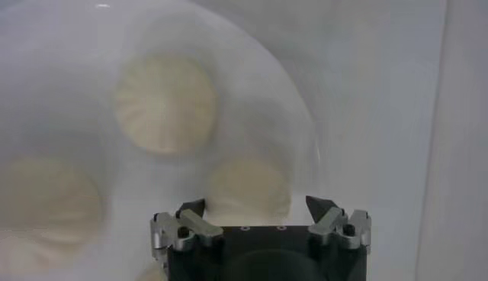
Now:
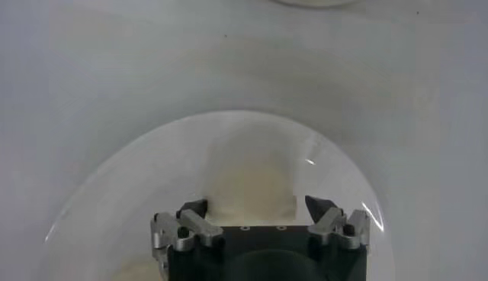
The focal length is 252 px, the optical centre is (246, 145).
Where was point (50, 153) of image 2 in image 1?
out of view
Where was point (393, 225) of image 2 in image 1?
[329, 150]
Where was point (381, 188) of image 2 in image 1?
[318, 111]
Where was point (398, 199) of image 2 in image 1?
[335, 124]
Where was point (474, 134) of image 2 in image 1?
[412, 69]
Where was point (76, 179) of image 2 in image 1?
out of view
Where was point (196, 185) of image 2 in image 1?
[107, 78]
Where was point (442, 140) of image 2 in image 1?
[382, 71]
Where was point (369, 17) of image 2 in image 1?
out of view
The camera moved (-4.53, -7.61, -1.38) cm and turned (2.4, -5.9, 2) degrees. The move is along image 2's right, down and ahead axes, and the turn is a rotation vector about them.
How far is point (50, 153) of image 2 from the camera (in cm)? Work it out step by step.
In image 1: out of view, so can't triangulate
Estimated depth ≈ 20.2 cm
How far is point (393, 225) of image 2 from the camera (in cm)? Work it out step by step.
In image 1: (329, 150)
Lens distortion: small
Corrected for the turn = (329, 150) rotated by (-2.4, 5.9, -2) degrees = (359, 158)
Disparity in y = 158 - 225 = -67 px
Pixels from centre = 158 - 145 = 13 px
Depth = (focal length * move down - pixels from centre * move ahead) / disparity = (252 * (-7.61) - 13 * (-1.38)) / (-67) = (-1917.72 - (-17.94)) / (-67) = -1899.78 / (-67) = 28.4 cm
